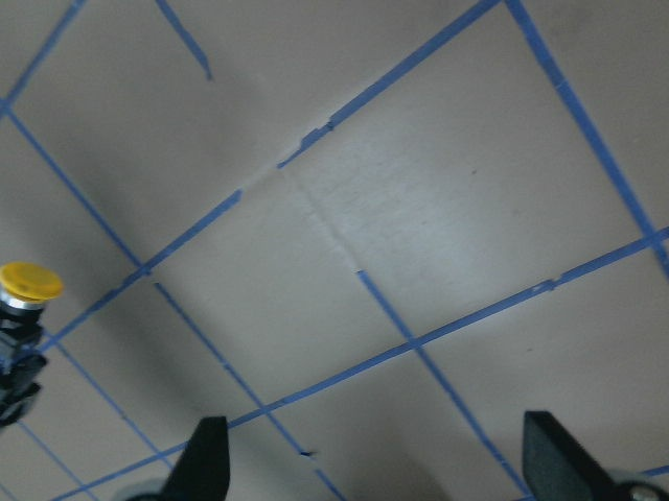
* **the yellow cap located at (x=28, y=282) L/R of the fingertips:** left
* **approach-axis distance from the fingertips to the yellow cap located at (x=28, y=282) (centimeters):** 29.9
